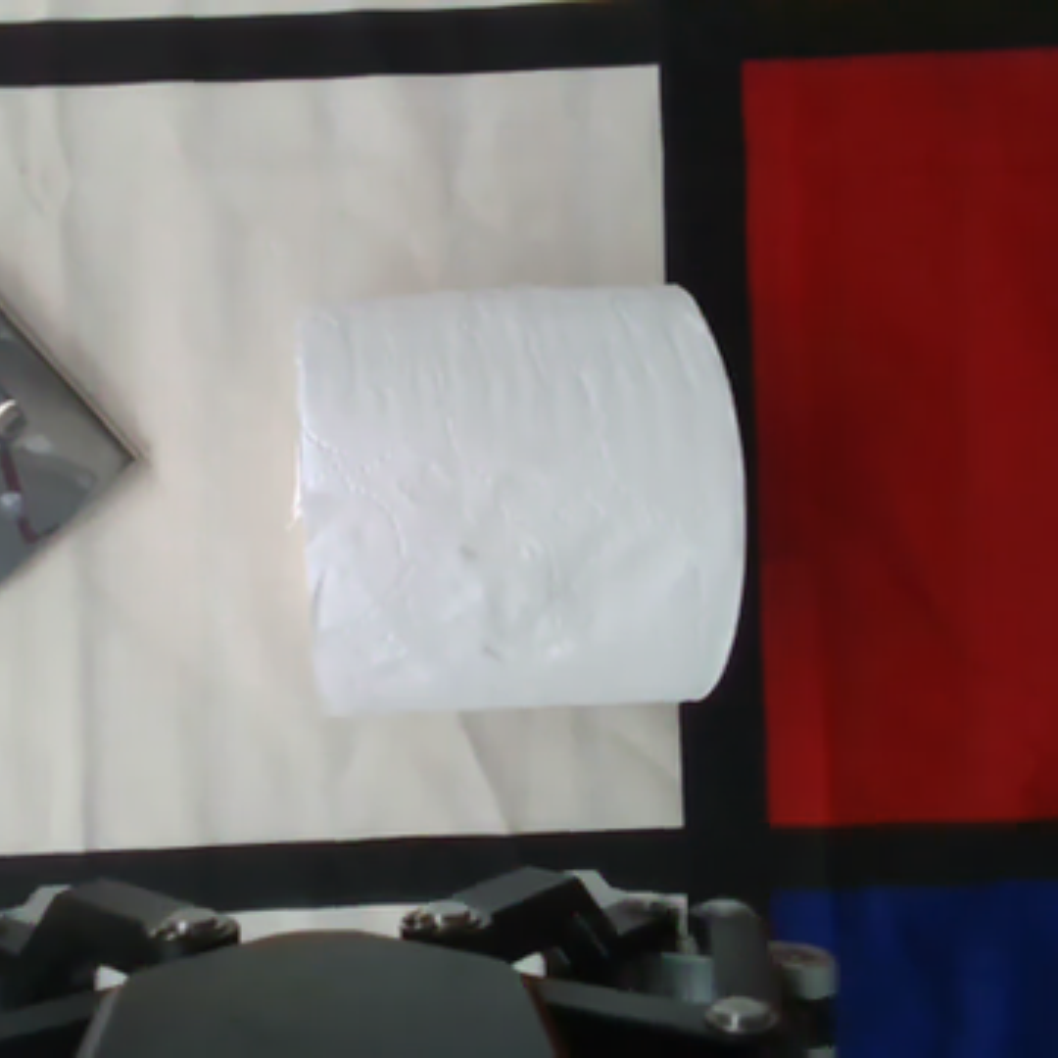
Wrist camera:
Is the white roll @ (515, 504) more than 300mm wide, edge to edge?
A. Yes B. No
B
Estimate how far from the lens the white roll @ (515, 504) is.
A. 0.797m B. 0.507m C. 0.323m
C
